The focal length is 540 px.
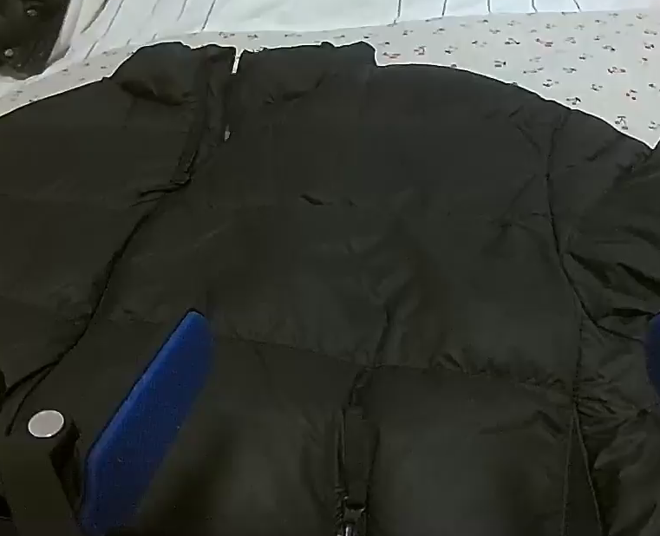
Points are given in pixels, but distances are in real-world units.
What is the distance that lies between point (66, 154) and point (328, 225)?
9.29 inches

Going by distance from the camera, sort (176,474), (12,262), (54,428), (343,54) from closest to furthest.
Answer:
1. (54,428)
2. (176,474)
3. (12,262)
4. (343,54)

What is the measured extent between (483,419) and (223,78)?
0.37 meters

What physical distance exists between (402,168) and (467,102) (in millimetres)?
85

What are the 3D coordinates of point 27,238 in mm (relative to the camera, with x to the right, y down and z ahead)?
(-196, -9, 306)

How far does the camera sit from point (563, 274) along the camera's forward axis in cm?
24.1

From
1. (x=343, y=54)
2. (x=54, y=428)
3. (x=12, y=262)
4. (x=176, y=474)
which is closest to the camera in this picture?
(x=54, y=428)

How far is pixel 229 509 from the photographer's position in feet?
0.60

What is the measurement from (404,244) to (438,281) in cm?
3.2

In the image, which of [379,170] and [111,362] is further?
[379,170]

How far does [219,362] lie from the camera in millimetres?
231

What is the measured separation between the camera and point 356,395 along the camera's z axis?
0.714ft

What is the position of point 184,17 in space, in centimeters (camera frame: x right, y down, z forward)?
(-19.2, -30.0, 59.9)

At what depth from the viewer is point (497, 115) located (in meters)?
0.35

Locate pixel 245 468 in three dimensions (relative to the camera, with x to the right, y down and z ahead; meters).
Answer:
(-0.034, 0.077, 0.192)

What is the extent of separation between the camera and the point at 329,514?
7.37 inches

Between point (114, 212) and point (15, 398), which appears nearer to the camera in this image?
point (15, 398)

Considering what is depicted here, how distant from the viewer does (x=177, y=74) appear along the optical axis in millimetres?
433

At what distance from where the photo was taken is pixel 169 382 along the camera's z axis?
10.3 centimetres

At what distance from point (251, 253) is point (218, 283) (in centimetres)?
2.6

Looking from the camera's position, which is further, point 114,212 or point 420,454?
point 114,212

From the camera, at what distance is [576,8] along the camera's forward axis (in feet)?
1.61

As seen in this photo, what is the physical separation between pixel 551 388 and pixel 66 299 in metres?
0.25
